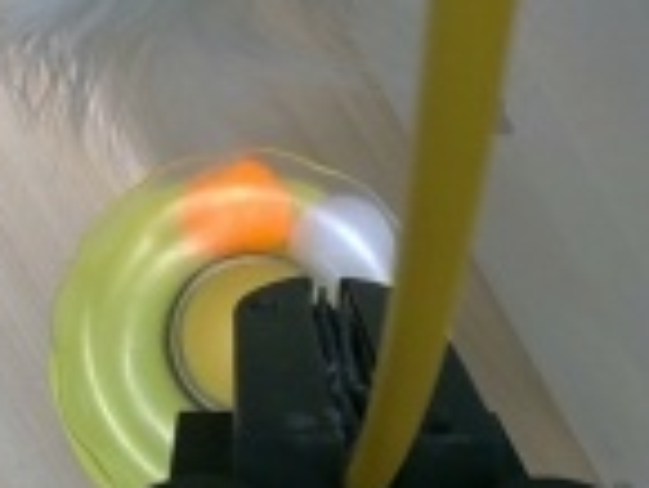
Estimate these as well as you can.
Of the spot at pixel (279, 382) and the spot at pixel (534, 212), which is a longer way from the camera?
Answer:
The spot at pixel (534, 212)
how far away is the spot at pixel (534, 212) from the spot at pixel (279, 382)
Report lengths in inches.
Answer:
7.4 inches
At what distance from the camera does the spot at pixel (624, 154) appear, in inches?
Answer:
8.2 inches
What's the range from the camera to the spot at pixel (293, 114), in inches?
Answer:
13.0 inches
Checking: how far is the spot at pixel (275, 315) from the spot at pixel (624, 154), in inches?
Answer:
4.5 inches
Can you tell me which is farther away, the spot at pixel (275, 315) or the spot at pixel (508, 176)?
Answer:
The spot at pixel (508, 176)
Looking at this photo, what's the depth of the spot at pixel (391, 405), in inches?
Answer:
3.1 inches
